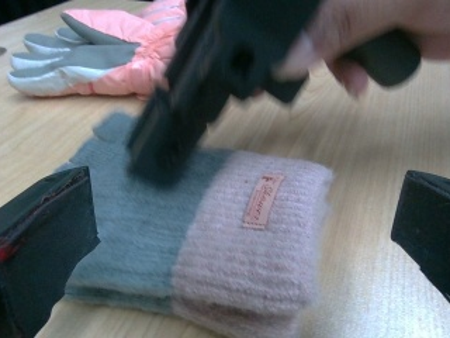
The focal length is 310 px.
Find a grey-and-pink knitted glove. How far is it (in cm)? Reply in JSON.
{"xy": [213, 233], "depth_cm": 12.5}
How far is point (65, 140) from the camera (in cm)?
23.5
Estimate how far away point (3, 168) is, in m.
0.21
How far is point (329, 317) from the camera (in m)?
0.13
